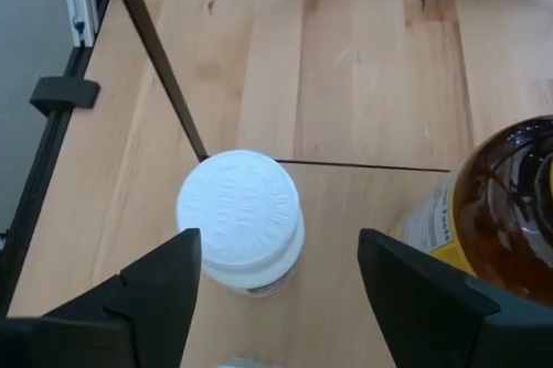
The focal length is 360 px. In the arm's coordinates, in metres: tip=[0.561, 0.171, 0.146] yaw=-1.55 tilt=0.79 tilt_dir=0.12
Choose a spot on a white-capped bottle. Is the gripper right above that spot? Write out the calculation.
White-capped bottle: at (238, 216)
Spot straight below the gripper: (286, 254)
Error right in the picture ≈ -0.016 m
Error up in the picture ≈ 0.012 m
Picture right, in the arm's axes = (cos(yaw), sin(yaw)) = (cos(-1.55), sin(-1.55)) = (0.021, -1.000)
Picture up, in the arm's axes = (-sin(yaw), cos(yaw)) = (1.000, 0.021)
Move = error right · picture right + error up · picture up = -0.016 · (0.021, -1.000) + 0.012 · (1.000, 0.021) = (0.012, 0.016) m
Goal = tip + move = (0.561, 0.171) + (0.012, 0.016) = (0.573, 0.187) m
Distance to move = √(0.012² + 0.016²) = 0.02000 m
Lined up (within 0.02 m)? 0.02000 ≥ 0.02, so no
